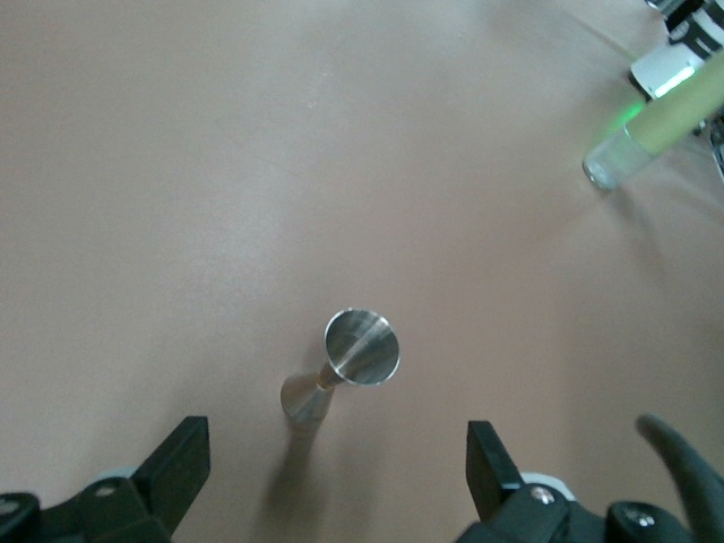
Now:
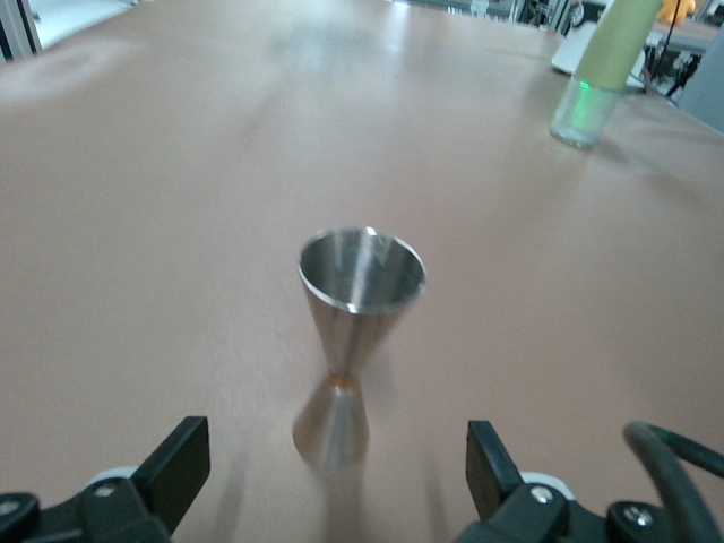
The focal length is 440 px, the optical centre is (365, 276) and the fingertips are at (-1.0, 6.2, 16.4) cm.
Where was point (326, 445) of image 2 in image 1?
[300, 407]
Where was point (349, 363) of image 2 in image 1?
[333, 380]
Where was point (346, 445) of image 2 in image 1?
[314, 412]
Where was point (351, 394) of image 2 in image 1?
[328, 390]
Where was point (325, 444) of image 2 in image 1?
[299, 406]
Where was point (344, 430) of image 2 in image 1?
[315, 405]
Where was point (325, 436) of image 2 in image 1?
[300, 402]
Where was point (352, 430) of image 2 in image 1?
[321, 406]
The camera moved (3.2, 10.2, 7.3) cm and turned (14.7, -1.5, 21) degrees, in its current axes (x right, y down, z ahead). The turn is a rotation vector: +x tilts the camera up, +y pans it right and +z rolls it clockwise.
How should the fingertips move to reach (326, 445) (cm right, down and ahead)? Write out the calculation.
In image 1: (300, 407)
Lens distortion: small
With the camera's turn undone = (300, 407) rotated by (-14.7, 1.5, -21) degrees = (384, 555)
Shift in y = 555 − 445 = 110 px
Pixels from centre = 555 − 276 = 279 px
Depth = (focal length × move down − pixels from centre × move ahead) / shift = (440 × 10.2 − 279 × 7.3) / 110 = (4488 − 2036.7) / 110 = 2451.3 / 110 = 22.3 cm
Right of the camera = (x − centre x) × depth / focal length = (326 − 365) × 22.3 / 440 = -2.0 cm
Down from the camera = (y − centre y) × depth / focal length = (445 − 276) × 22.3 / 440 = 8.6 cm
From the fingertips = (right, down, depth) − fingertips = (-2.0, 8.6, 22.3) − (-1.0, 6.2, 16.4) = (-1.0, 2.4, 5.9) cm
Is that point where the fingertips would close? no
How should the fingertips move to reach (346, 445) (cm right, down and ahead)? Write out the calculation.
In image 1: (314, 412)
Lens distortion: small
With the camera's turn undone = (314, 412) rotated by (-14.7, 1.5, -21) degrees = (401, 556)
Shift in y = 556 − 445 = 111 px
Pixels from centre = 556 − 276 = 280 px
Depth = (focal length × move down − pixels from centre × move ahead) / shift = (440 × 10.2 − 280 × 7.3) / 111 = (4488 − 2044) / 111 = 2444 / 111 = 22.0 cm
Right of the camera = (x − centre x) × depth / focal length = (346 − 365) × 22.0 / 440 = -0.9 cm
Down from the camera = (y − centre y) × depth / focal length = (445 − 276) × 22.0 / 440 = 8.4 cm
From the fingertips = (right, down, depth) − fingertips = (-0.9, 8.4, 22.0) − (-1.0, 6.2, 16.4) = (0.1, 2.2, 5.6) cm
Is that point where the fingertips would close? no
